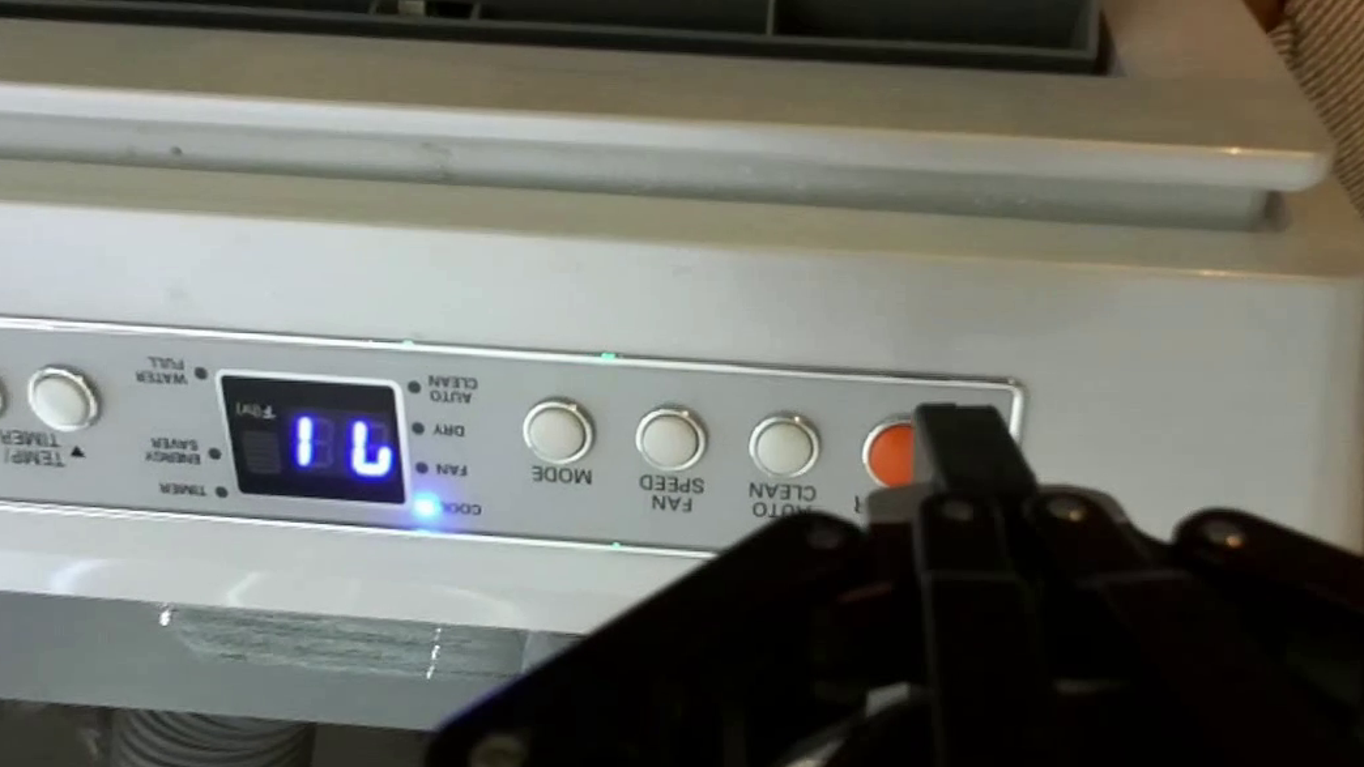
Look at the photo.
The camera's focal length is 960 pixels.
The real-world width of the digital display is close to 39 mm.
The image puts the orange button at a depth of 213 mm.
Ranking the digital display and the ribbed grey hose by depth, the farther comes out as the ribbed grey hose.
